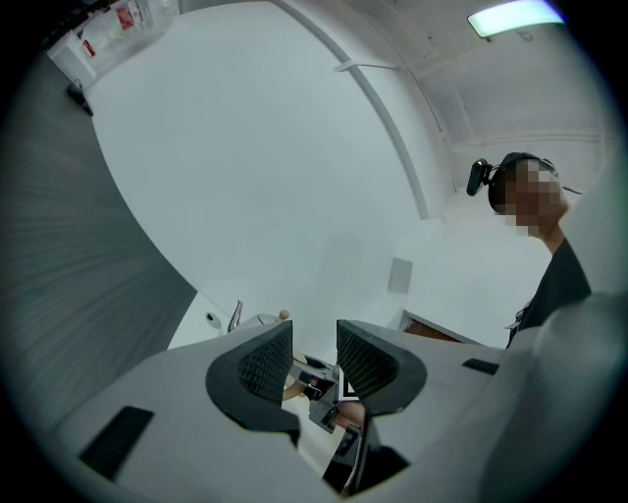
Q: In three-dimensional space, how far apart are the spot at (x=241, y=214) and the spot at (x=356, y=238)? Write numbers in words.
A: five hundred twenty-six millimetres
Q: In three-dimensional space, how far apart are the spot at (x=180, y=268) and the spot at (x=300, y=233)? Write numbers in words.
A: four hundred fifty-eight millimetres
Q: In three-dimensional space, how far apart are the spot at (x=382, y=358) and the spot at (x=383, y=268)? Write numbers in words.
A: eight hundred seventy-seven millimetres
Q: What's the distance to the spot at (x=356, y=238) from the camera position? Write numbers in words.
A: seven hundred twenty millimetres
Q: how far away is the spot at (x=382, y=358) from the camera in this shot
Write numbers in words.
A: sixty-two millimetres
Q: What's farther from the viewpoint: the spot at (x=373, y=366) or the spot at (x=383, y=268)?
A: the spot at (x=383, y=268)
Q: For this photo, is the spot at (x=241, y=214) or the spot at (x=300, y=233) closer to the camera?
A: the spot at (x=241, y=214)
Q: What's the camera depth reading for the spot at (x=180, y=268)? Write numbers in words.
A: three hundred ninety-eight millimetres
